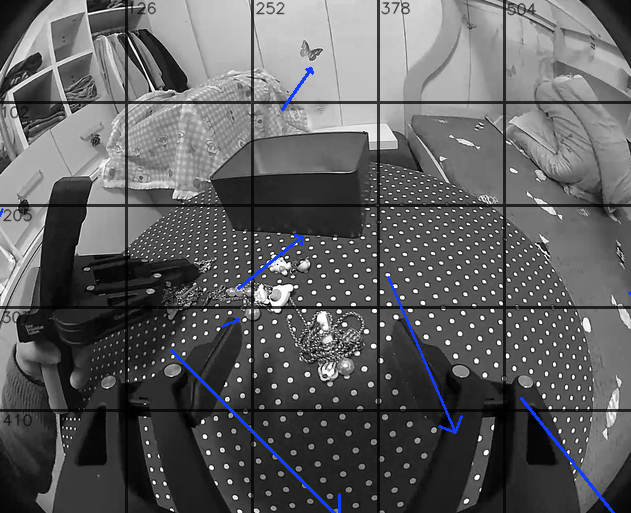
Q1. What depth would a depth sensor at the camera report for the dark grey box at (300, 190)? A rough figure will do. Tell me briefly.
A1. 201 mm, roughly.

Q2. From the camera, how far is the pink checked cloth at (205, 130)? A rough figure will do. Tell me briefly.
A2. It's about 665 mm away.

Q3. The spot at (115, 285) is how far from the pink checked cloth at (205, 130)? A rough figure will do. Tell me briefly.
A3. About 708 mm apart.

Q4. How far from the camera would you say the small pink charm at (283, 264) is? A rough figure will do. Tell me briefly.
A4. It's roughly 210 mm from the lens.

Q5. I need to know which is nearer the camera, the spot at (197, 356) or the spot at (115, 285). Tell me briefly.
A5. The spot at (197, 356).

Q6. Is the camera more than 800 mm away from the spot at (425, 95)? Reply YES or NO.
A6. YES

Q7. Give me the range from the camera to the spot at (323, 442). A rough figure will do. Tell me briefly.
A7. It's roughly 116 mm from the lens.

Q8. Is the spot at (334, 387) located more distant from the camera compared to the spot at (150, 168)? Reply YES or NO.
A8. NO

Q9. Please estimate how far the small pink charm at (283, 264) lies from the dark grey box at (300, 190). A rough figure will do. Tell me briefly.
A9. Straight line: 65 mm.

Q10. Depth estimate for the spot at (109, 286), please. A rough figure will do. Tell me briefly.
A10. The spot at (109, 286) sits about 135 mm away.

